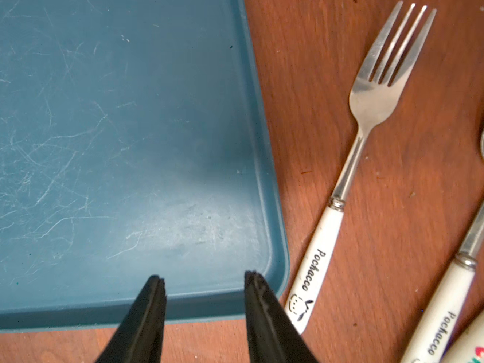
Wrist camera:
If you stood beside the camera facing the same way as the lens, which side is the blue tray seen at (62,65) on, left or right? left
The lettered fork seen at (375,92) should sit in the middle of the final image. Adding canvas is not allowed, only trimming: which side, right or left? left
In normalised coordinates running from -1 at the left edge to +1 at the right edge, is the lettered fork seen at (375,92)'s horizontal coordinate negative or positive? positive
